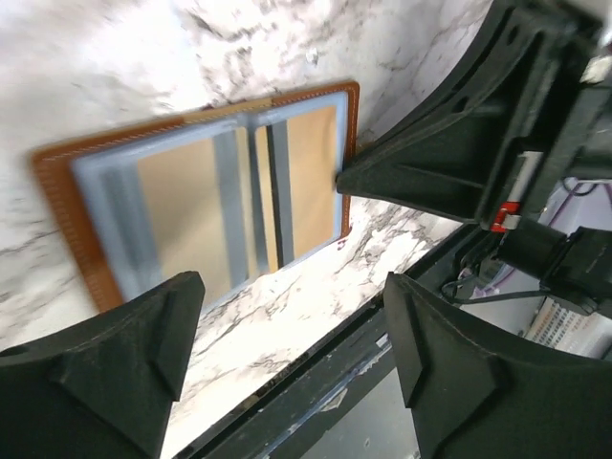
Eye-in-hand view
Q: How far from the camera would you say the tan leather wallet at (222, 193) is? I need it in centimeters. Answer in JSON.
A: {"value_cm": 17.6}
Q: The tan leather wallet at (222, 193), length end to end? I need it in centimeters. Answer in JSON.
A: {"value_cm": 13.9}
